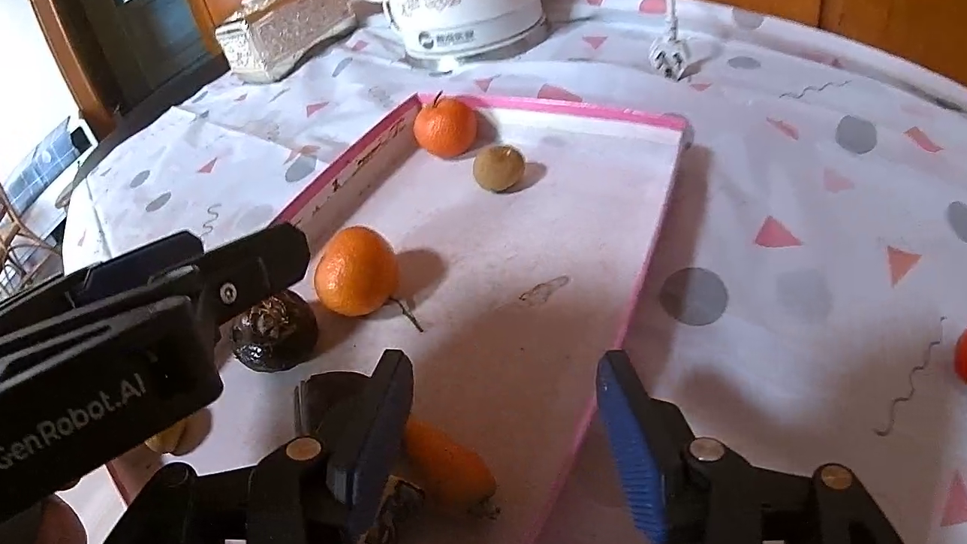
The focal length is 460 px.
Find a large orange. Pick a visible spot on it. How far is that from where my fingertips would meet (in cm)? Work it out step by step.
Where the fingertips would meet: at (506, 363), depth: about 12.9 cm
Large orange: at (356, 269), depth: about 18.8 cm
Forward = object depth - fingertip depth = 18.8 - 12.9 = 5.9 cm
Right of the fingertips: about -6.3 cm
Down from the fingertips: about -2.2 cm
Distance = sqrt(forward^2 + right^2 + down^2) = sqrt(5.9^2 + (-6.3)^2 + (-2.2)^2) = 8.9 cm
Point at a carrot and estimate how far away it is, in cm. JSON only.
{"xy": [453, 472], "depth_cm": 13.3}
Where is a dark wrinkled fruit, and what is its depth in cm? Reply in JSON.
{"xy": [273, 336], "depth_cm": 18.0}
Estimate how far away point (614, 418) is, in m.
0.100
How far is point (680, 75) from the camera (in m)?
0.333
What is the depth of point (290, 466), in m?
0.070
